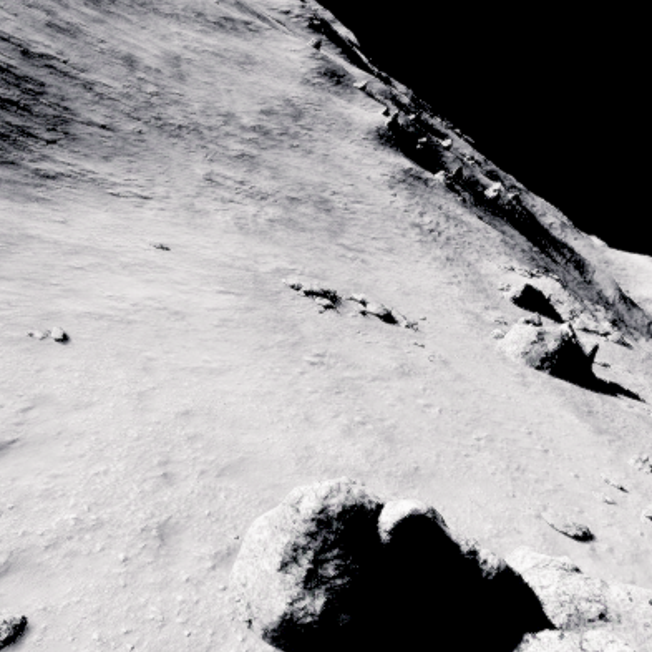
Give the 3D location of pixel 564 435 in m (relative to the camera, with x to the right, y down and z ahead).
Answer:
(8.42, 3.91, 19.06)

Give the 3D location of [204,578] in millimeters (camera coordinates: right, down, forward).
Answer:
(-1840, 3817, 7786)

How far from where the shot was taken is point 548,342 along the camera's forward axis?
1112 inches

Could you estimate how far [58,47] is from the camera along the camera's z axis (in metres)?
45.5

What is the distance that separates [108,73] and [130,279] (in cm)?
3870

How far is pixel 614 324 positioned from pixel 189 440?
6079cm

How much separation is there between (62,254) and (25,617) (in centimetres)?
1445

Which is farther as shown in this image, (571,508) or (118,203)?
(118,203)

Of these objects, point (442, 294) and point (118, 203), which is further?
point (442, 294)

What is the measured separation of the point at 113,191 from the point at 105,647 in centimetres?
2634

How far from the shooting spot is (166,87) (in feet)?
188

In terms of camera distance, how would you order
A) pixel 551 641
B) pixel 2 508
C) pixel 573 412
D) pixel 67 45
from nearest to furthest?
pixel 551 641, pixel 2 508, pixel 573 412, pixel 67 45

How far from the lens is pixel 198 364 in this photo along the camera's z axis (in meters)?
14.5

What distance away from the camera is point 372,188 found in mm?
67271

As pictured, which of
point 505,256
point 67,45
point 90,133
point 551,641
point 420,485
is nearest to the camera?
point 551,641

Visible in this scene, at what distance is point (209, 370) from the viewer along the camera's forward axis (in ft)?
47.0

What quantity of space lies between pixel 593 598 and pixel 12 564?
794cm

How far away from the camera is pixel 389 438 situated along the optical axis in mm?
13968

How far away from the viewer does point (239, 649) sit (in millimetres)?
6895

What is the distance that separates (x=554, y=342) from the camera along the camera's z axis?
92.5 ft

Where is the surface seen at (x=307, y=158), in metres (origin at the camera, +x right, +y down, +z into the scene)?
(-2.31, -19.82, 64.04)

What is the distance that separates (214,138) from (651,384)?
43368mm

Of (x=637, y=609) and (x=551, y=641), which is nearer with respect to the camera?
(x=551, y=641)
